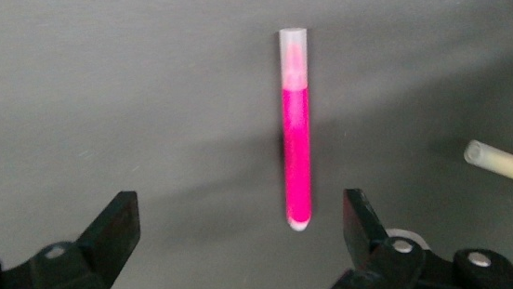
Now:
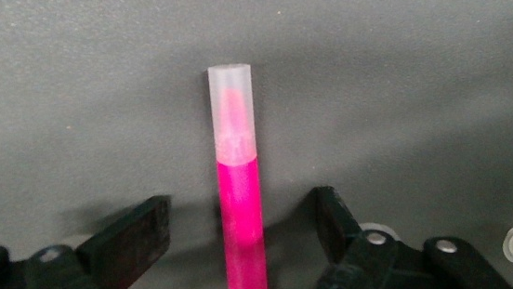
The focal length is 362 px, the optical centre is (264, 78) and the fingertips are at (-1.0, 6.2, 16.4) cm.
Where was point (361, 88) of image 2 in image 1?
[375, 46]
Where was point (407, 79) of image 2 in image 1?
[407, 41]
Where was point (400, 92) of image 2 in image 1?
[401, 49]
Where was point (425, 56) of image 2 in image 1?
[419, 25]
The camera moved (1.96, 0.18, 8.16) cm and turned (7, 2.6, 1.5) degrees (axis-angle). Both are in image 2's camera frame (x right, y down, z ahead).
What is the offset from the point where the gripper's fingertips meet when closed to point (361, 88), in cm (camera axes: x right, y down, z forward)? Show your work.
In image 1: (375, 46)
Lens distortion: small
With the camera's turn undone = (375, 46) rotated by (-7, -2.6, -1.5) degrees = (357, 88)
Disparity in x = 357 - 361 = -4 px, too small to triangulate
Estimated depth ≈ 14.6 cm
Right of the camera = (x - centre x) × depth / focal length = (361 - 264) × 14.6 / 362 = 3.9 cm
Down from the camera = (y - centre y) × depth / focal length = (88 - 78) × 14.6 / 362 = 0.4 cm
Offset = (right, down, depth) - fingertips = (3.9, 0.4, 14.6) - (-1.0, 6.2, 16.4) = (4.9, -5.8, -1.8) cm
Would closing now pinch that exact spot? no
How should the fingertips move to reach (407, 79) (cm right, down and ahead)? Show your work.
In image 1: (407, 41)
Lens distortion: small
With the camera's turn undone = (407, 41) rotated by (-7, -2.6, -1.5) degrees = (387, 82)
Disparity in x = 387 - 407 = -20 px
Pixels from centre = 387 - 264 = 123 px
Depth = (focal length × move right - pixels from centre × move ahead) / disparity = (362 × 1.96 - 123 × 8.16) / (-20) = (709.52 - 1003.68) / (-20) = -294.16 / (-20) = 14.7 cm
Right of the camera = (x - centre x) × depth / focal length = (407 - 264) × 14.7 / 362 = 5.8 cm
Down from the camera = (y - centre y) × depth / focal length = (79 - 78) × 14.7 / 362 = 0.0 cm
Offset = (right, down, depth) - fingertips = (5.8, 0.0, 14.7) - (-1.0, 6.2, 16.4) = (6.8, -6.2, -1.7) cm
Would closing now pinch that exact spot? no
